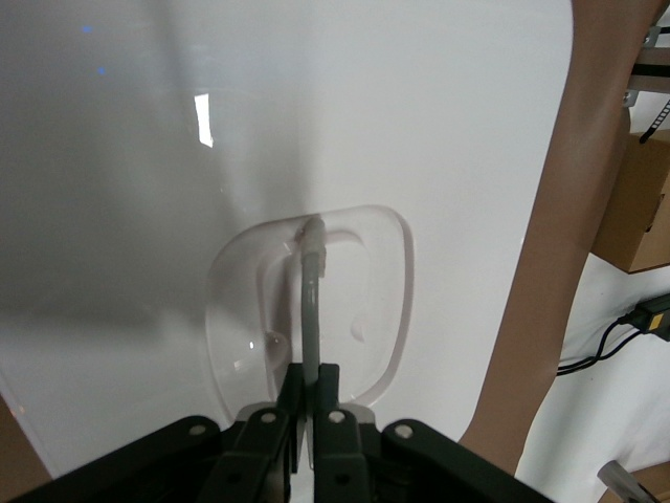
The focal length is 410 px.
I want to know how far the surface at column 412, row 385 is from the camera. Roughly is fine.
approximately 11 inches
Check if the surface at column 109, row 475 is closer to camera than the surface at column 550, row 216. Return a boolean.
true
Of the surface at column 157, row 215 and the surface at column 511, row 342, which lies nearer to the camera?
the surface at column 157, row 215
